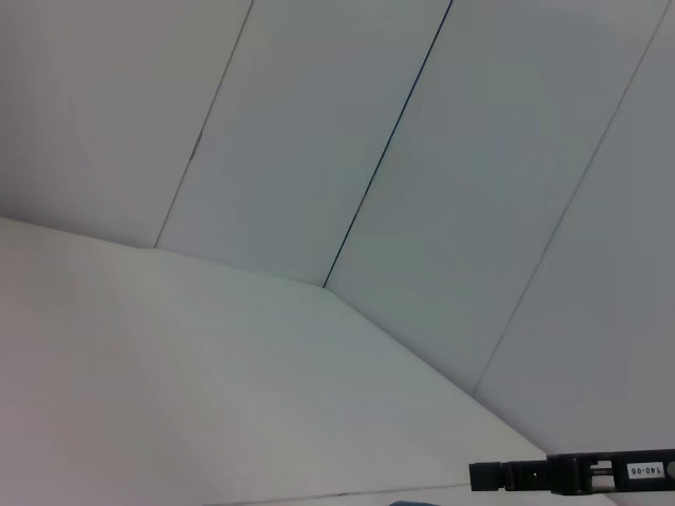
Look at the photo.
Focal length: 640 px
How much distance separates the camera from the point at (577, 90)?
~101.8 centimetres
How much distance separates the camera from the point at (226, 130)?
~103.6 centimetres
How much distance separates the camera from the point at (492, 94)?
~112.1 centimetres
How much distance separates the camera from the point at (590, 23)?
~102.0 centimetres
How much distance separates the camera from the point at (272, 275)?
~121.5 centimetres
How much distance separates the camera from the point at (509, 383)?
~100.8 centimetres
